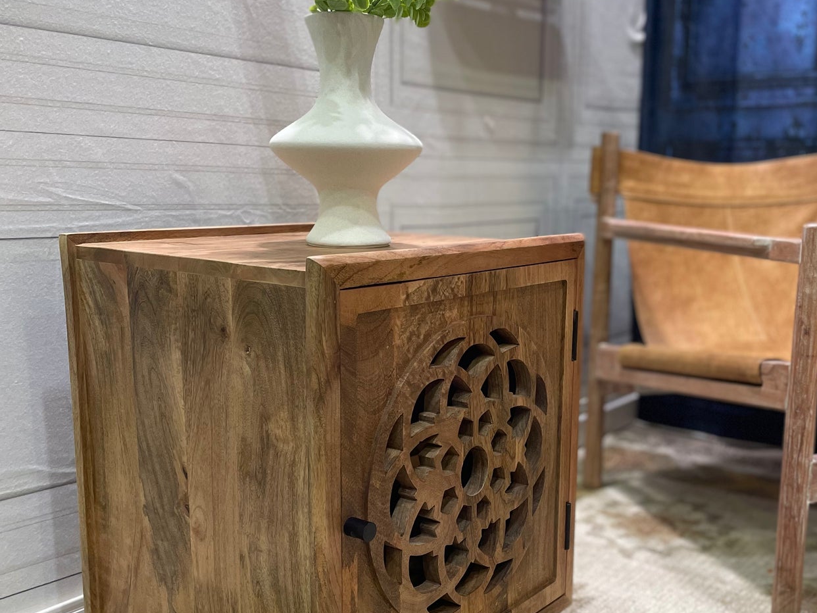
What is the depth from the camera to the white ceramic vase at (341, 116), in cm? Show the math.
Edges: (379, 16), (311, 245)
Physical size across the view ≈ 26.4 cm
Apparent size = sqrt((379 - 311)^2 + (245 - 16)^2) = 239 px
Focal length ≈ 940 px
Depth = focal length * physical size / apparent size = 940 * 26.4 / 239 = 103.8 cm
